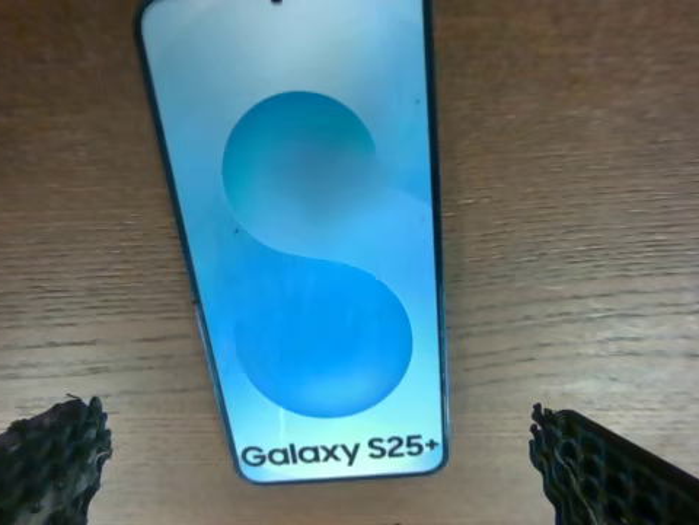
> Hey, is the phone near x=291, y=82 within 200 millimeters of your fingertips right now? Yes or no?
Yes.
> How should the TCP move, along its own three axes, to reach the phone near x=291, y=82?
9 millimeters left, 60 millimeters up and 60 millimeters forward.
